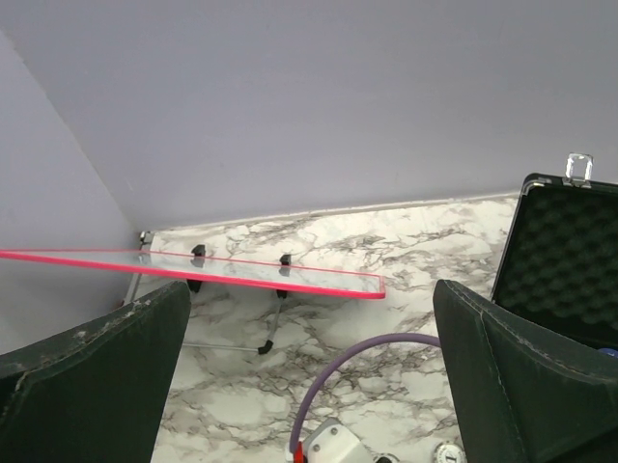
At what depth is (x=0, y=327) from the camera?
504 mm

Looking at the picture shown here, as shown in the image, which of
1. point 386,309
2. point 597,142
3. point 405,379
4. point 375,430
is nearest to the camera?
point 375,430

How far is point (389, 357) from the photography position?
588 millimetres

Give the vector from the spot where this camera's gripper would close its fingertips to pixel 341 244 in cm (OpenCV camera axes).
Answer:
(5.7, 0.3, 59.7)

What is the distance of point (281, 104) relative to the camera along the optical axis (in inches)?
25.45

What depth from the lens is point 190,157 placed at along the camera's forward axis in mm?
719

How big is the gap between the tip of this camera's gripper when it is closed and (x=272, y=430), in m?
0.46

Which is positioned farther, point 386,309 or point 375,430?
point 386,309

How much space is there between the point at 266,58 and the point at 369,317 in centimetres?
40.8

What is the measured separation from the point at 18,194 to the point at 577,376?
649mm

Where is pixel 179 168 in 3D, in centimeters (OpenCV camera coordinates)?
(-22.3, -10.9, 73.6)

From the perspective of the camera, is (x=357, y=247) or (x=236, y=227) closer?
(x=357, y=247)

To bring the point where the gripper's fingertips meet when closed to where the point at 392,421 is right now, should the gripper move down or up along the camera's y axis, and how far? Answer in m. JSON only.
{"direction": "down", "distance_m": 0.224}

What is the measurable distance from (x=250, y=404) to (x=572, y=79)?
0.67 meters

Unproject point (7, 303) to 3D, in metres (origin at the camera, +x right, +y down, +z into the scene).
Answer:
(-0.360, 0.086, 0.517)

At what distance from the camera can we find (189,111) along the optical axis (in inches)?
25.76

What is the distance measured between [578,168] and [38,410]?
1.713ft

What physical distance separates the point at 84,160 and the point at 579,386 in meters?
0.78

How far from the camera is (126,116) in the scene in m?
0.66

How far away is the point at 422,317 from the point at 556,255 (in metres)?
0.21

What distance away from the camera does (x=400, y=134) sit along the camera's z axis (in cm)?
68.6

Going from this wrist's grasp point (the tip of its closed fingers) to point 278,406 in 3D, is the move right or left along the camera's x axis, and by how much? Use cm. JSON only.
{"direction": "left", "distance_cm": 4.2}

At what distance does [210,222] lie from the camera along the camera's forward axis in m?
0.83

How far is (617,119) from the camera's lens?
0.66 metres

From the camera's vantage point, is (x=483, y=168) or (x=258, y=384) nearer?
(x=258, y=384)

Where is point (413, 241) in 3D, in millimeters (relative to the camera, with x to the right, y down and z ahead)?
(185, 18, 729)

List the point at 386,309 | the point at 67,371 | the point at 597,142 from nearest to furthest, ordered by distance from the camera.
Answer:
the point at 67,371 < the point at 386,309 < the point at 597,142
